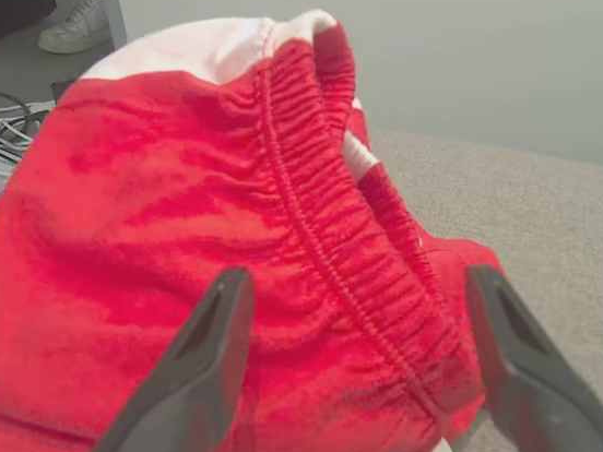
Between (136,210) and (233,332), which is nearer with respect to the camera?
(233,332)

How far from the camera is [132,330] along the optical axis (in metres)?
0.120

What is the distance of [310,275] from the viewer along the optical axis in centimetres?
11.9

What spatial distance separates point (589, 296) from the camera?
0.234m

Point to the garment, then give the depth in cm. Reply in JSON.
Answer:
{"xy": [185, 264], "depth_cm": 12.3}

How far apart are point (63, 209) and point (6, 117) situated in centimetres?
124.1

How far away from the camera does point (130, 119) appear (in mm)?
164

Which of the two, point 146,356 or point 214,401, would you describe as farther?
point 146,356

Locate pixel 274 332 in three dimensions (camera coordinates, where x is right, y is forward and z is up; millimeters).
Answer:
(-5, 114, -23)

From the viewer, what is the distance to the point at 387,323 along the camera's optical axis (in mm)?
112

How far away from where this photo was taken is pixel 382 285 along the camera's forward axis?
113 mm

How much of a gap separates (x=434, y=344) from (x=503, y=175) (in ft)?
0.845

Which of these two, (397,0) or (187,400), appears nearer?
(187,400)

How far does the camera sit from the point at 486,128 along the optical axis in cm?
64.4

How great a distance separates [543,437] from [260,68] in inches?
4.46

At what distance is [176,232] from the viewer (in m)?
0.128

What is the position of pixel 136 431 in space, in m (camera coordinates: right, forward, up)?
(-0.021, 0.071, -0.027)

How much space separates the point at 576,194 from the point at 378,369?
0.850 ft
